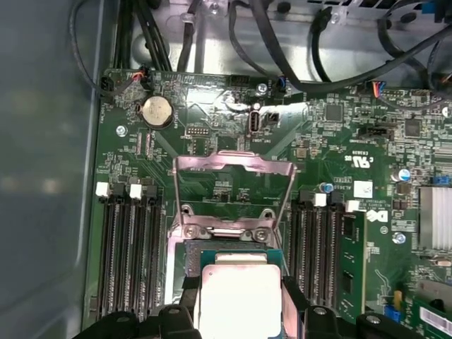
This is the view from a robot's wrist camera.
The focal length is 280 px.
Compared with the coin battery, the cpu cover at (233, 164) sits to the right in the photo.
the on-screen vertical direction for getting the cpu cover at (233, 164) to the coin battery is up
